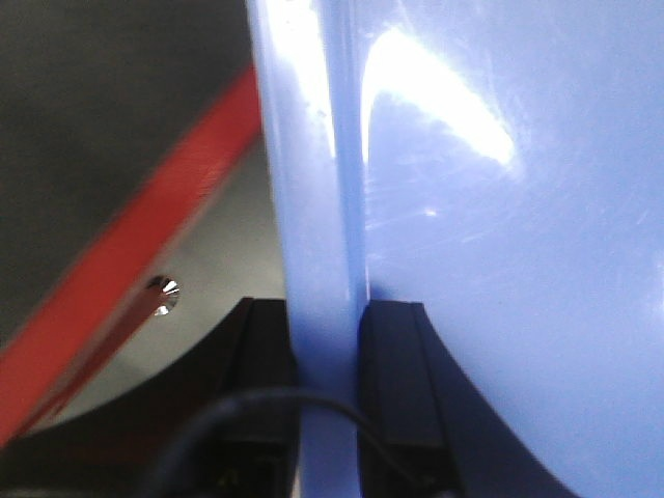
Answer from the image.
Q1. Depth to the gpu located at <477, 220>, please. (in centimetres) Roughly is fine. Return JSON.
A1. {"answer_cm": null}

Q2. Distance, pixel <289, 316> to pixel <491, 200> in centimetres? Roughly is fine. Return JSON.
A2. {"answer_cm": 7}

